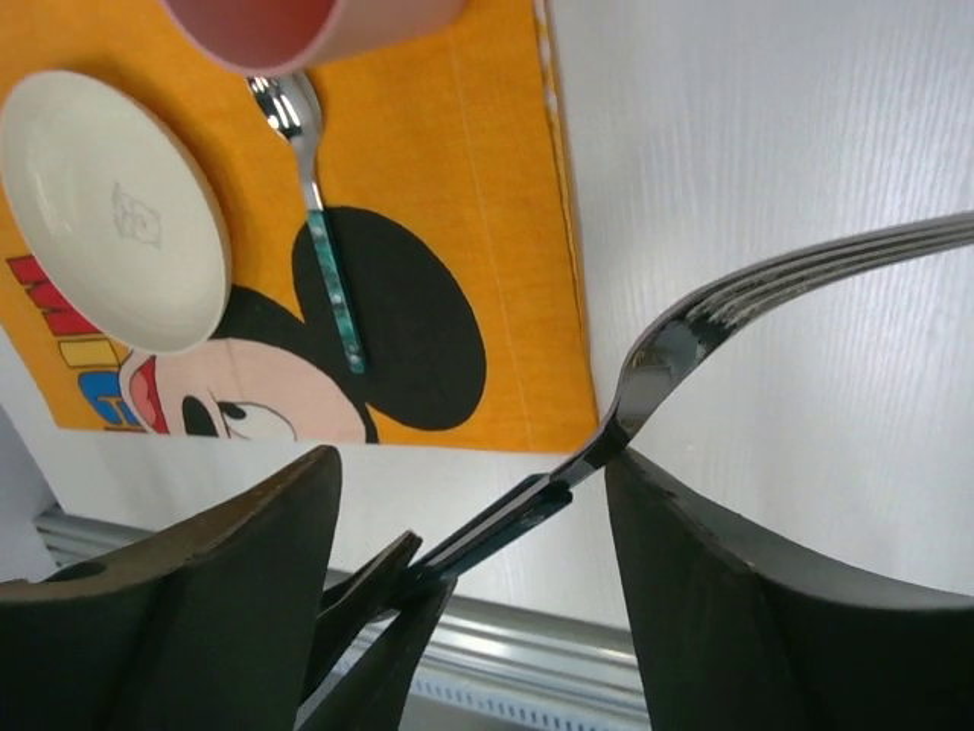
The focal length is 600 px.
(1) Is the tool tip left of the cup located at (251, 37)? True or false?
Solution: false
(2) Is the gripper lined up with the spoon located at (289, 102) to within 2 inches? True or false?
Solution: false
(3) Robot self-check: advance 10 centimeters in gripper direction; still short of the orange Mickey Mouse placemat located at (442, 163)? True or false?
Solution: true
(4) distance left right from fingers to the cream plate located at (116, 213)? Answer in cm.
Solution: From here, 27.0 centimeters left.
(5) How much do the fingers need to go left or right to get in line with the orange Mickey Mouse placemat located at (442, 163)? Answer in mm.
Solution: 20 millimeters left or so.
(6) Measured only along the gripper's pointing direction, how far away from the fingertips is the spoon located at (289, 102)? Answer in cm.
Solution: Looks like 24.5 centimeters.
